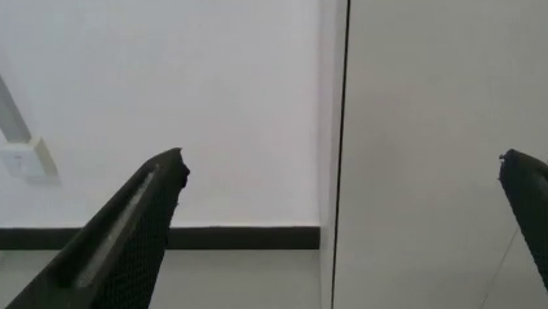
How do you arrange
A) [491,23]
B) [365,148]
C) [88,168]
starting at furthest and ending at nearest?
[88,168]
[365,148]
[491,23]

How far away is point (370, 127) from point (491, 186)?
0.543 feet

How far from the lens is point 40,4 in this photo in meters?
0.615

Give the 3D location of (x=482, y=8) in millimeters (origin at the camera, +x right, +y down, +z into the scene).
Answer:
(168, -119, 332)

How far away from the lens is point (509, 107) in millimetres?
384

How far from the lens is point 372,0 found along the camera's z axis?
0.330m

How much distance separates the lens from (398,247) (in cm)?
50.5

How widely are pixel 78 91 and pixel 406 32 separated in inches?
21.16

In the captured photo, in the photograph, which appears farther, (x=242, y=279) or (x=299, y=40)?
(x=242, y=279)

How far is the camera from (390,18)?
0.338m

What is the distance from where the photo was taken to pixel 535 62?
357mm

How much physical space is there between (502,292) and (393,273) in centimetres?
18.3

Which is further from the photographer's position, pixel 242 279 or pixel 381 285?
pixel 242 279

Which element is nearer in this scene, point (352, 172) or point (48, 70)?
point (352, 172)

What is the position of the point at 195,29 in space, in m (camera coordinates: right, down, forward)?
(-0.111, -0.179, 0.621)

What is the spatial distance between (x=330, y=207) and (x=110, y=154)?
455 millimetres

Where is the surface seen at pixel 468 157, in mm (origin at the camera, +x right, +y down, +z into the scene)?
(200, 2, 419)

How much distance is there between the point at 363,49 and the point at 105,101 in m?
0.483

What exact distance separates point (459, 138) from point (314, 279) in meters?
0.485

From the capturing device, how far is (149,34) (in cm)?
62.9

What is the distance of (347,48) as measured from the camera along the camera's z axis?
35.4cm

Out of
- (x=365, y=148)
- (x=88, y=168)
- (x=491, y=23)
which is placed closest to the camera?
(x=491, y=23)

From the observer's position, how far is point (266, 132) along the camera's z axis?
71.1 cm
